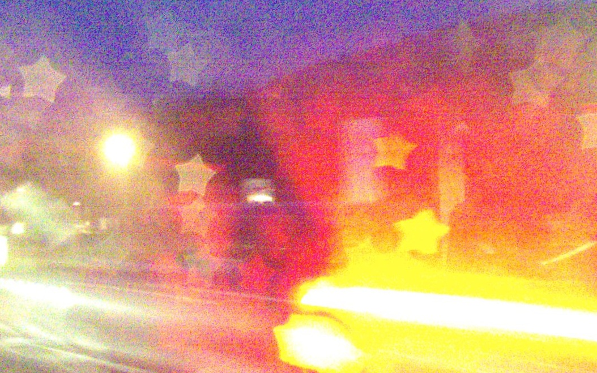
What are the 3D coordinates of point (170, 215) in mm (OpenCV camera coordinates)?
(-9667, 2141, 41526)

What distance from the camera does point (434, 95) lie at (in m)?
76.5

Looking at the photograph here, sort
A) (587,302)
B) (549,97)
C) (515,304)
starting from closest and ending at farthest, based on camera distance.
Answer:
(587,302), (515,304), (549,97)

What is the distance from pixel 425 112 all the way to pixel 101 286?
218ft

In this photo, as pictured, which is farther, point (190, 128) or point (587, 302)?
point (190, 128)

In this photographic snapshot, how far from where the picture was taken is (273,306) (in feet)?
89.2

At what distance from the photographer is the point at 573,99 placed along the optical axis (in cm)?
7510

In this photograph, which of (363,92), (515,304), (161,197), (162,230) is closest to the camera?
(515,304)

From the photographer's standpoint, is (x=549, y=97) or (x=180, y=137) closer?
(x=180, y=137)

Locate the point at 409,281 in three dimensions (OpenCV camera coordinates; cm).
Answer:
(733, 620, 3916)

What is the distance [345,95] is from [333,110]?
312cm

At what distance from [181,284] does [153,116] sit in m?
40.9

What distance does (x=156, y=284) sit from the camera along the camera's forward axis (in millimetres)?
10789

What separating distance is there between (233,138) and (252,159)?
3.49 m

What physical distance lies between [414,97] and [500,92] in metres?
15.0

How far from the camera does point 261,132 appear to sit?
42978 millimetres

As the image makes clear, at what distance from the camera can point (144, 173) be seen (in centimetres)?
4957

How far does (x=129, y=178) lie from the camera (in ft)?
159

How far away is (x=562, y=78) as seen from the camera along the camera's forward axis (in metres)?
74.9

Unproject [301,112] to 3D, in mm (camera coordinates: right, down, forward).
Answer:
(107, -5851, 46782)

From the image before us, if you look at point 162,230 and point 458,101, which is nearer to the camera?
point 162,230

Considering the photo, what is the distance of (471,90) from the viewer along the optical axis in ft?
257

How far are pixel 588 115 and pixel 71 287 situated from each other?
248 feet
